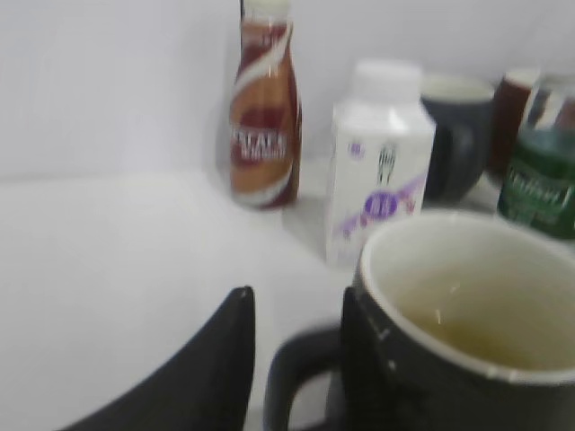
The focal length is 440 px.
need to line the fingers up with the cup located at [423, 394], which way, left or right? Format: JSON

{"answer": "right"}

